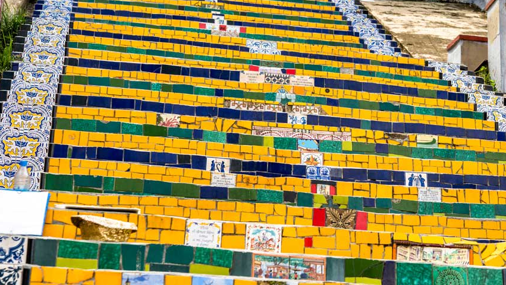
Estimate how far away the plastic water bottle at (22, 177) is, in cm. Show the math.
Edges: (23, 159), (21, 190)
Real span: about 19.2 cm
Span in the image = sqrt((23 - 21)^2 + (190 - 159)^2) = 31 px
Focal length: about 840 px
Depth = focal length * real span / span in the image = 840 * 19.2 / 31 = 520.3 cm
